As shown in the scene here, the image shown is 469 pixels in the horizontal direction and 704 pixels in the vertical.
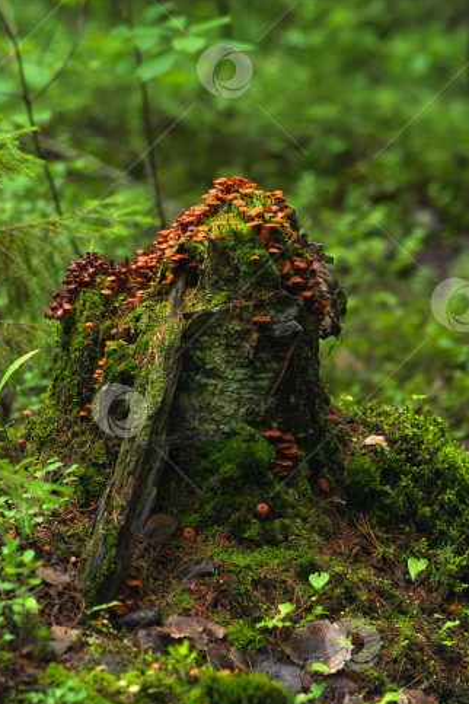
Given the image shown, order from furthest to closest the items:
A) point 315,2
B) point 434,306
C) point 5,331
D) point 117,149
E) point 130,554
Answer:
point 315,2 → point 117,149 → point 434,306 → point 5,331 → point 130,554

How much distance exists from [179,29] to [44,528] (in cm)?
392

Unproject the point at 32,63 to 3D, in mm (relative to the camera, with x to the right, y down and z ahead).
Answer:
(-1633, -2335, 6666)

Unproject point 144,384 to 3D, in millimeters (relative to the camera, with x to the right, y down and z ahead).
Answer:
(-370, 132, 3461)

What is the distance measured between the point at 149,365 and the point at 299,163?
724cm

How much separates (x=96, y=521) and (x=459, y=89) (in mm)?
10940

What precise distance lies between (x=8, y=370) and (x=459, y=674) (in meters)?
2.22

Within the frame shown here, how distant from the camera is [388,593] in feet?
11.8

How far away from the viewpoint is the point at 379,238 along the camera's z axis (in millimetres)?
8861

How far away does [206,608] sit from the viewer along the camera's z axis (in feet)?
10.8

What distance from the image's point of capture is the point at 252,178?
32.4ft

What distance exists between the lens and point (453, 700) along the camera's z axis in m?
3.33

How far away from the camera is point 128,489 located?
3.28 meters

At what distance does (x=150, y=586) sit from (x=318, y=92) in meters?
9.54

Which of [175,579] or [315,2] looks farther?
[315,2]

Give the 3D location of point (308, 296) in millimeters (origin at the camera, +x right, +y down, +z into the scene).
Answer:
(327, -247, 3752)

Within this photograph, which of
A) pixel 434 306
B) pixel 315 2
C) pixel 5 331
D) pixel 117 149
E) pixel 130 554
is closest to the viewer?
pixel 130 554

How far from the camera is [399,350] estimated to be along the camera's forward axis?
7222 mm

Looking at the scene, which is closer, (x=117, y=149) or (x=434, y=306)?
(x=434, y=306)

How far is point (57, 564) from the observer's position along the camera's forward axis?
3.29 meters

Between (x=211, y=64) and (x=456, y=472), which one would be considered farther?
(x=211, y=64)

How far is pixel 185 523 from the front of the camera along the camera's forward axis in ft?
11.7

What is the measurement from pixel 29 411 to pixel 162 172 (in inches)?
243
